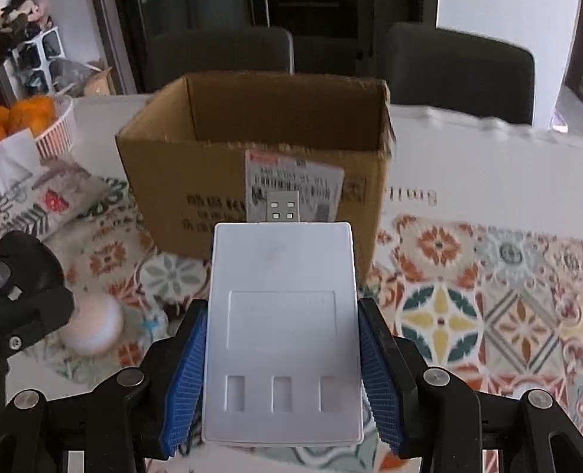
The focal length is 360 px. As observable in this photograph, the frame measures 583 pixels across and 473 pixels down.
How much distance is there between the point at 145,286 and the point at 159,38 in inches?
25.76

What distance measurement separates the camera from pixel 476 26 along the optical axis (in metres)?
1.11

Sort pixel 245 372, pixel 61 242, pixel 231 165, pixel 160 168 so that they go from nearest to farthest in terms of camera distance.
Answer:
pixel 245 372, pixel 231 165, pixel 160 168, pixel 61 242

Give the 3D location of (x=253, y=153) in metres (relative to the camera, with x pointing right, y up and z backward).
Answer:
(-0.028, 0.061, -0.264)

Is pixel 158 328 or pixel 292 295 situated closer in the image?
pixel 292 295

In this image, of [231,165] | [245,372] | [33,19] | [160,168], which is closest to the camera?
[245,372]

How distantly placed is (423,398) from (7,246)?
6.97 inches

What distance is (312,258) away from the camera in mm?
121

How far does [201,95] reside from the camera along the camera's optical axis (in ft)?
1.31

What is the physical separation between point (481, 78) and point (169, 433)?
2.839 feet

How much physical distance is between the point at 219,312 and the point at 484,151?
55.0cm

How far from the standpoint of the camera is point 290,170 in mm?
267

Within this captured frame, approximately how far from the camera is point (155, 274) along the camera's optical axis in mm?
380

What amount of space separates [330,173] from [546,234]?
33.0 centimetres

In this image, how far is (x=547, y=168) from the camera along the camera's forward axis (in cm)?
48.4

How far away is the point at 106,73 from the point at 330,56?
5.075 feet

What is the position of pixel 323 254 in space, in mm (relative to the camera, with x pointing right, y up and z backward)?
(11, -6, -122)

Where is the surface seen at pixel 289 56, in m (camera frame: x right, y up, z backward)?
(-0.003, 0.360, -0.670)

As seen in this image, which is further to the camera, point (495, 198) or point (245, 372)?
point (495, 198)

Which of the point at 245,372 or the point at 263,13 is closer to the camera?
the point at 245,372

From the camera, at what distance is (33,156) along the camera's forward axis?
15.61 inches

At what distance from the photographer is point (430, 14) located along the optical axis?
1.13 meters

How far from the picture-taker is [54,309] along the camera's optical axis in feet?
0.43
